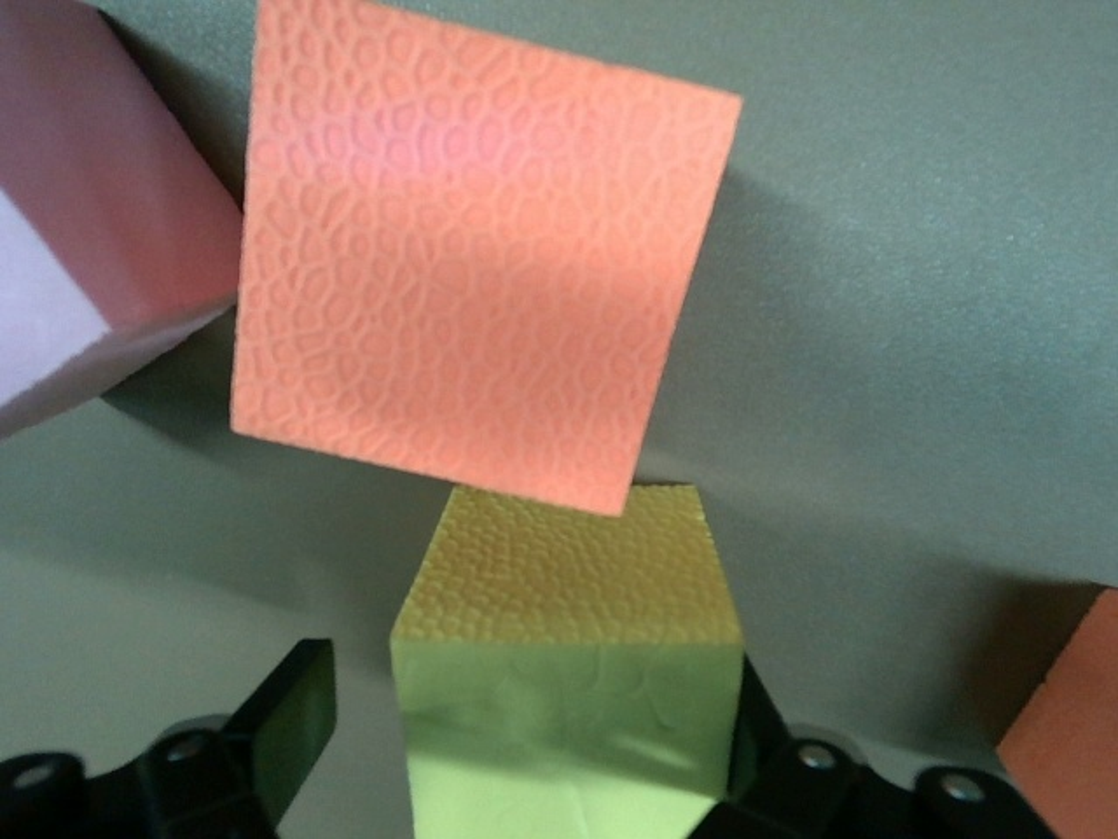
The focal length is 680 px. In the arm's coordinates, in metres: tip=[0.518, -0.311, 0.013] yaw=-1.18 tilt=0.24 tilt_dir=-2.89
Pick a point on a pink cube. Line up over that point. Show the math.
Pink cube: pixel (89, 226)
Where the gripper would land: (522, 683)
Error right in the picture ≈ -0.060 m
Error up in the picture ≈ 0.109 m
Picture right, in the arm's axes = (cos(yaw), sin(yaw)) = (cos(-1.18), sin(-1.18)) = (0.381, -0.925)
Picture up, in the arm's axes = (-sin(yaw), cos(yaw)) = (0.925, 0.381)
Move = error right × picture right + error up × picture up = -0.060 × (0.381, -0.925) + 0.109 × (0.925, 0.381) = (0.078, 0.097) m
Target = tip + move = (0.518, -0.311) + (0.078, 0.097) = (0.596, -0.214) m
Distance to move = √(0.078² + 0.097²) = 0.124 m
Lined up before the move (within 0.02 m)? 0.124 ≥ 0.02, so no
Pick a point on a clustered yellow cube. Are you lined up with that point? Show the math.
Clustered yellow cube: pixel (559, 577)
Where the gripper would land: (522, 683)
Error right in the picture ≈ 0.011 m
Error up in the picture ≈ 0.042 m
Picture right, in the arm's axes = (cos(yaw), sin(yaw)) = (cos(-1.18), sin(-1.18)) = (0.381, -0.925)
Picture up, in the arm's axes = (-sin(yaw), cos(yaw)) = (0.925, 0.381)
Move = error right × picture right + error up × picture up = 0.011 × (0.381, -0.925) + 0.042 × (0.925, 0.381) = (0.043, 0.006) m
Target = tip + move = (0.518, -0.311) + (0.043, 0.006) = (0.561, -0.305) m
Distance to move = √(0.043² + 0.006²) = 0.043 m
Lined up (within 0.02 m)? 0.043 ≥ 0.02, so no
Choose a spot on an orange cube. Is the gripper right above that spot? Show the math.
Orange cube: pixel (470, 278)
Where the gripper would land: (522, 683)
Error right in the picture ≈ 0.002 m
Error up in the picture ≈ 0.102 m
Picture right, in the arm's axes = (cos(yaw), sin(yaw)) = (cos(-1.18), sin(-1.18)) = (0.381, -0.925)
Picture up, in the arm's axes = (-sin(yaw), cos(yaw)) = (0.925, 0.381)
Move = error right × picture right + error up × picture up = 0.002 × (0.381, -0.925) + 0.102 × (0.925, 0.381) = (0.095, 0.037) m
Target = tip + move = (0.518, -0.311) + (0.095, 0.037) = (0.613, -0.274) m
Distance to move = √(0.095² + 0.037²) = 0.102 m
Lined up (within 0.02 m)? 0.102 ≥ 0.02, so no
